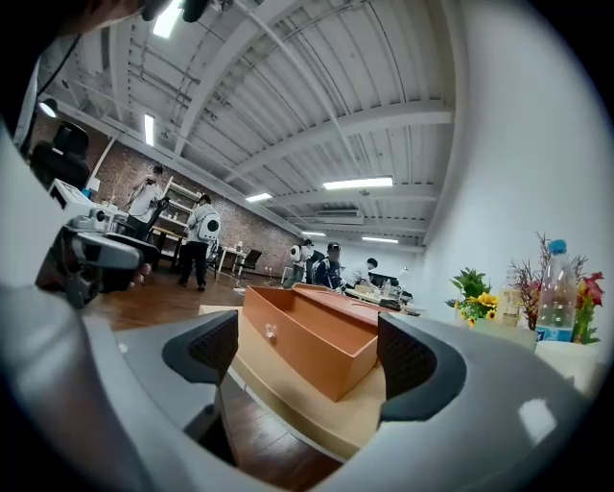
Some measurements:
How far off is the point at (240, 129) from whoever took this picture? [m] Round it. Digits only. Answer: 2.3
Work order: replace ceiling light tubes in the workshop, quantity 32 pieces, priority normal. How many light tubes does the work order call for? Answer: 32 pieces
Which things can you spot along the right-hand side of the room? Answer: A clear bottle with a blue cap, yellow flowers, green leaves and reddish foliage
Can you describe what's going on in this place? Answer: A gripper's two dark-padded jaws are in front of an open orange-brown box on a tan surface. Behind it is a large room with a wooden floor and a white beamed ceiling, where several people are standing or working near tables and shelves. Plants and a plastic bottle sit against the white wall on the right.
What's the range from the camera to the point at (263, 204)? [m] Round it. Digits only. Answer: 5.2
Which would the camera see as farther away: the point at (231, 336) or the point at (318, 350)? Answer: point at (318, 350)
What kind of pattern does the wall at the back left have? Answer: Brickwork
Check whether the distance from the camera to the box at (316, 342) is below 0.2 metres. Answer: Yes.
